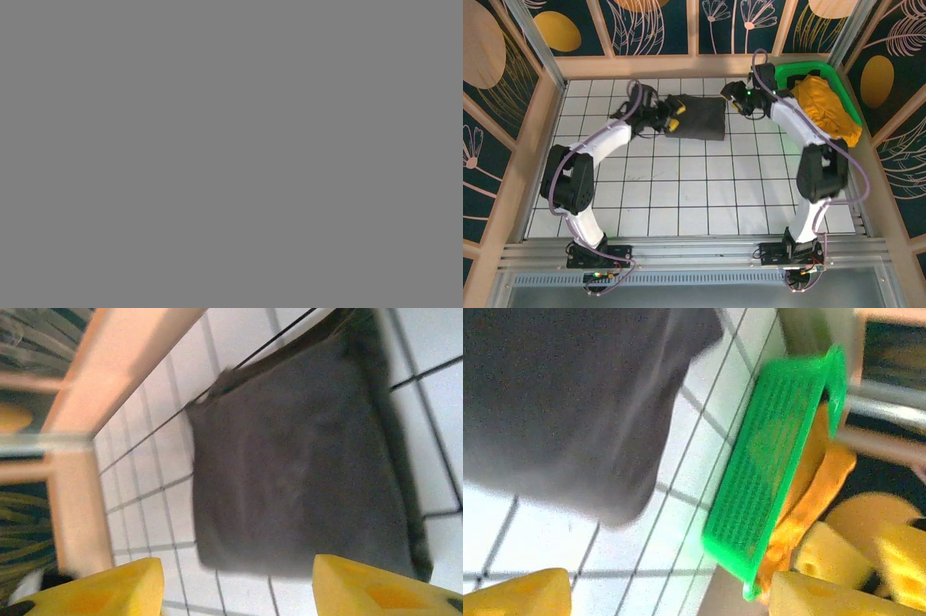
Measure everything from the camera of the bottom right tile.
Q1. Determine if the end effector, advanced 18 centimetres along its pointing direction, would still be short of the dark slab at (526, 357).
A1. No.

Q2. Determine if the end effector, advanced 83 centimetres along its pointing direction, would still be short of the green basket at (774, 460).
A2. No.

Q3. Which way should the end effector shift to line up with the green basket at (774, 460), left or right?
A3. Right.

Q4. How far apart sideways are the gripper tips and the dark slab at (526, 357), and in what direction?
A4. Left by 6.3 centimetres.

